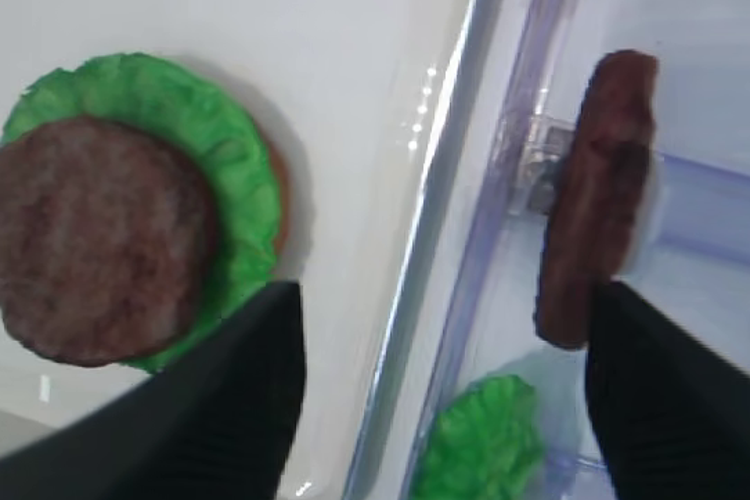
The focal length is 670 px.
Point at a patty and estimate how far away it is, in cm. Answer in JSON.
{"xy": [108, 220], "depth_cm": 23.7}
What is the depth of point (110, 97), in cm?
25.6
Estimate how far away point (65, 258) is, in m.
0.244
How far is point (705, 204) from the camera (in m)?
0.255
